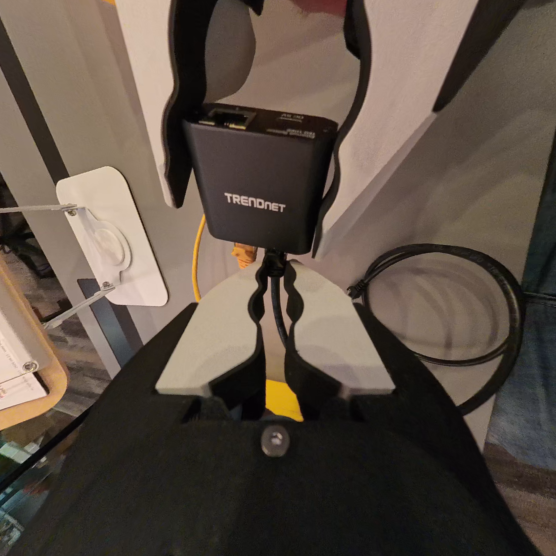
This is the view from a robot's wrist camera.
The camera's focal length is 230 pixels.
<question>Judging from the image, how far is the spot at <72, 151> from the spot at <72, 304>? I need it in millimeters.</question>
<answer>340 millimeters or so.</answer>
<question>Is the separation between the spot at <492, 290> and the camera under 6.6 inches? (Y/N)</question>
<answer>N</answer>
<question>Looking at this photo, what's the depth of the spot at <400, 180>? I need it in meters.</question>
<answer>Roughly 0.224 meters from the viewpoint.</answer>
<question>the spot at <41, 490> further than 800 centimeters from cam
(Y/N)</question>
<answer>N</answer>
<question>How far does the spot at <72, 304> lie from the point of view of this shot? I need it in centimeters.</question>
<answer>The depth is 52.5 centimeters.</answer>
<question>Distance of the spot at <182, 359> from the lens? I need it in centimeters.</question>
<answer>Depth: 7.0 centimeters.</answer>
